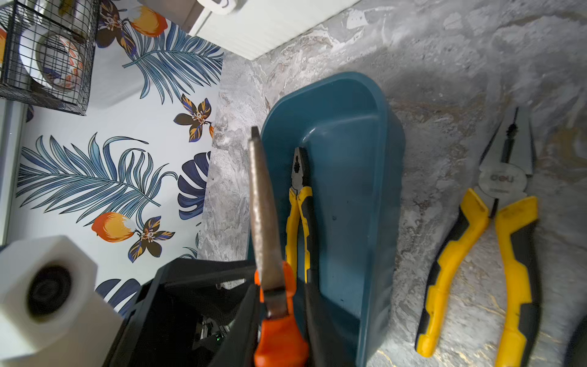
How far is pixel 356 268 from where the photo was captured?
0.21 meters

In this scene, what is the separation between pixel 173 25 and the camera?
0.60m

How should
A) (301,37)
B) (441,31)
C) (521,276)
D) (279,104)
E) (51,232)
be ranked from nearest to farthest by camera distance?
1. (521,276)
2. (441,31)
3. (279,104)
4. (301,37)
5. (51,232)

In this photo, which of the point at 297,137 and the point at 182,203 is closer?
the point at 297,137

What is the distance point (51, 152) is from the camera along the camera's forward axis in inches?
18.57

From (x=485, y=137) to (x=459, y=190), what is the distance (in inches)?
1.53

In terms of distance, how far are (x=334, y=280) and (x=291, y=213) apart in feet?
0.30

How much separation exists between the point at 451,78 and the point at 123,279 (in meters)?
0.78

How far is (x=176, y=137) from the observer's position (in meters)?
0.62

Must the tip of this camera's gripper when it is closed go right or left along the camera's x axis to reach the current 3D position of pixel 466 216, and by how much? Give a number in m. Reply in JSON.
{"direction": "right", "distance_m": 0.123}

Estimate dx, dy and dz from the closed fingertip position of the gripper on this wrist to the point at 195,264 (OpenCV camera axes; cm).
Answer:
(-7.2, 1.3, 7.0)

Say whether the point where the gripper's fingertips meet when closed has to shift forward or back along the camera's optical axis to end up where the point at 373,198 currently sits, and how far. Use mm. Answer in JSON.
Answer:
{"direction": "forward", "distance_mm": 44}

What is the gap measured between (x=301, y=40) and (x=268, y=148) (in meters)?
0.19

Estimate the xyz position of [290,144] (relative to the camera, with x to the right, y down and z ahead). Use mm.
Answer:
(9, -46, 285)

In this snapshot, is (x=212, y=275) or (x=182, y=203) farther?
(x=182, y=203)

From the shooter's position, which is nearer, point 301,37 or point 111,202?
point 301,37

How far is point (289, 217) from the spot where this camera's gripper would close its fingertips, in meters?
0.18

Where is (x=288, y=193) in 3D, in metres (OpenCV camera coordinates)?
(0.006, 0.018, 0.292)

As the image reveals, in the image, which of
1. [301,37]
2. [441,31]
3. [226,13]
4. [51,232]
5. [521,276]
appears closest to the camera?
[521,276]

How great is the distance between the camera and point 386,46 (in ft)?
0.70

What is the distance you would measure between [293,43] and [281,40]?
0.070ft

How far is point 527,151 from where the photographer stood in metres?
0.12

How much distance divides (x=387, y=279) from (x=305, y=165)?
15.2cm

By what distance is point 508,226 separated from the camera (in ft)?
0.40

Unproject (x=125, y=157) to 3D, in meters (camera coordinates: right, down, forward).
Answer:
(-0.426, -0.054, 0.550)

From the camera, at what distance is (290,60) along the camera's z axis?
0.35 meters

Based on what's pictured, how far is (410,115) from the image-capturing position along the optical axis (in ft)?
0.62
